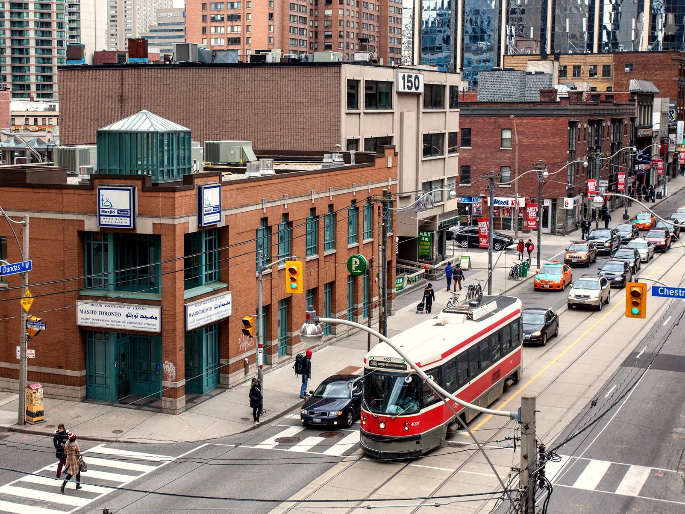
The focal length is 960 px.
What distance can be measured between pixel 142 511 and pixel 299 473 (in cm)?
479

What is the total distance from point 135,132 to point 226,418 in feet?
34.8

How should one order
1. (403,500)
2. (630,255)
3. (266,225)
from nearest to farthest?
(403,500), (266,225), (630,255)

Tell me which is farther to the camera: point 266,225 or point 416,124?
point 416,124

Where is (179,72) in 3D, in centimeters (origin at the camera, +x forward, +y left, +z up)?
(5495, 922, 1048)

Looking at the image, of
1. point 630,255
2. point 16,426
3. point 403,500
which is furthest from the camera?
point 630,255

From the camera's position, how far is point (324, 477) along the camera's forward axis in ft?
87.6

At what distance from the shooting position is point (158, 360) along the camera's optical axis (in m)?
34.3

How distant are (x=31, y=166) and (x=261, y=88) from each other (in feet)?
60.2

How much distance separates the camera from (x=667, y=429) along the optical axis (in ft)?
100

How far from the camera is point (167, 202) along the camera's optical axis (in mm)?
32591

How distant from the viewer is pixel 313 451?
29320mm

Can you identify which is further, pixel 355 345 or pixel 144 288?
pixel 355 345

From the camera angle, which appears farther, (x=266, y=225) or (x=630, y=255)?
(x=630, y=255)

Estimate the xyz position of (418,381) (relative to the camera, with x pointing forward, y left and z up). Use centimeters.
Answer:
(2691, -213, -349)

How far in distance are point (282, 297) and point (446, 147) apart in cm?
2924

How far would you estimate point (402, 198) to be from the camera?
5971cm

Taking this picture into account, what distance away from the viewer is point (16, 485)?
86.6ft

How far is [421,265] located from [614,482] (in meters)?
32.8

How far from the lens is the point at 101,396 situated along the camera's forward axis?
3447 cm

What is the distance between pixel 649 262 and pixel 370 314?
26.7m

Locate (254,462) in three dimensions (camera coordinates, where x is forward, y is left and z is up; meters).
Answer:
(28.18, 2.55, -6.00)

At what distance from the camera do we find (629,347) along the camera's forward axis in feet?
137
